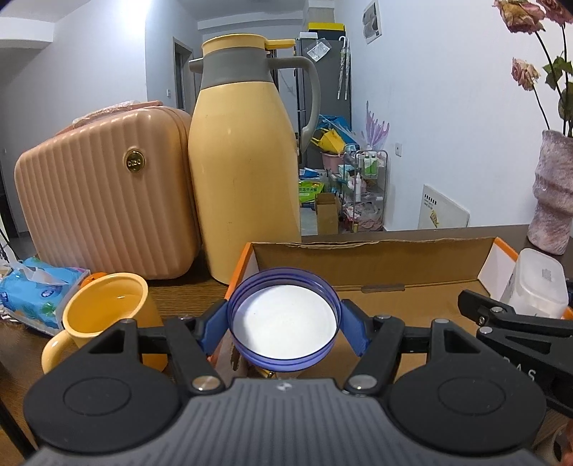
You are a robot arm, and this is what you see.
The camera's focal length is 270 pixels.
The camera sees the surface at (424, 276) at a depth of 0.311 m.
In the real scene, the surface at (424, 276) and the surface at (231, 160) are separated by 0.276 m, point to point.
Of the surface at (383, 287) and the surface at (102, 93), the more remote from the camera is the surface at (102, 93).
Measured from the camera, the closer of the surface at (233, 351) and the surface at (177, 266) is the surface at (233, 351).
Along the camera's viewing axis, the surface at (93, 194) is 0.277 m out.
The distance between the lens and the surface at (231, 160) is 0.282 m.
